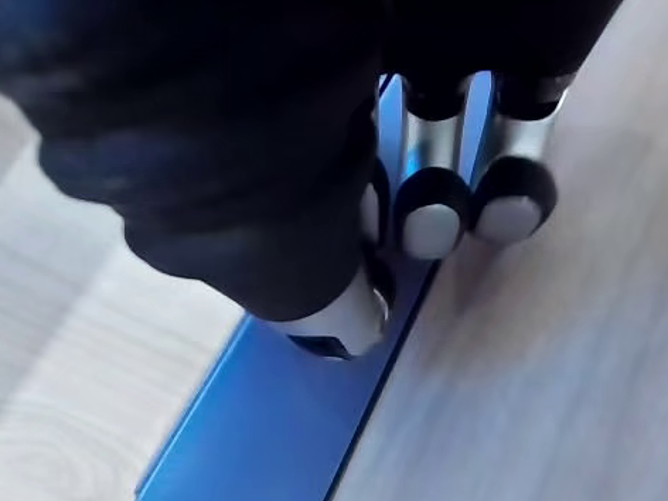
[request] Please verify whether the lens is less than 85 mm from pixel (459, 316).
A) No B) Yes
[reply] A
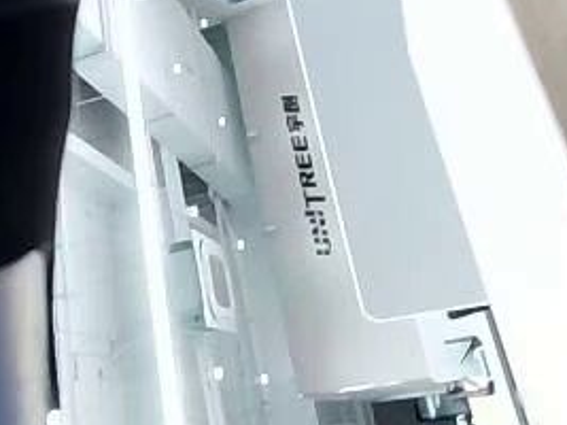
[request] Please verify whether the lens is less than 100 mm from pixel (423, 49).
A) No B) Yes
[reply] A
